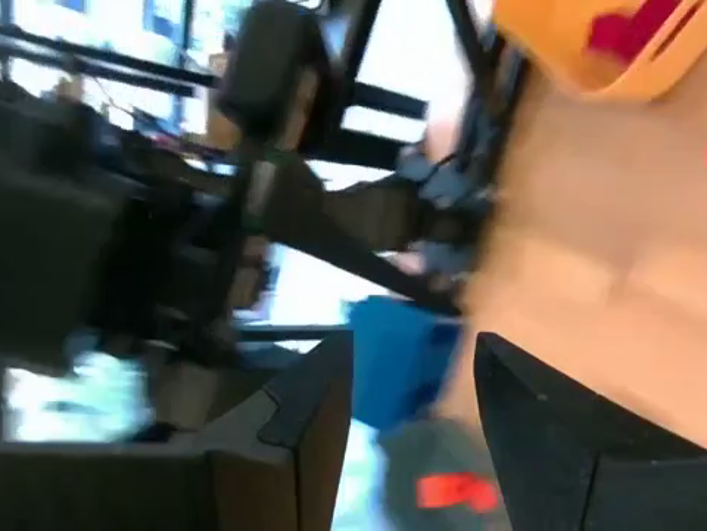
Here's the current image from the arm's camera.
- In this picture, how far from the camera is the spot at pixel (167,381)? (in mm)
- 179 mm.
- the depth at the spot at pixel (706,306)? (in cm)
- 36.5 cm.
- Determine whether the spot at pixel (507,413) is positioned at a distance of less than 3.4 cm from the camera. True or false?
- False.
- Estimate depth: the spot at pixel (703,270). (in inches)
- 14.6 in.
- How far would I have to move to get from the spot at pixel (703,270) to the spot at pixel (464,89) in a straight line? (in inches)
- 15.0 in.
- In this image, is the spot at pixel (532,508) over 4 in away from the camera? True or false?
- False.
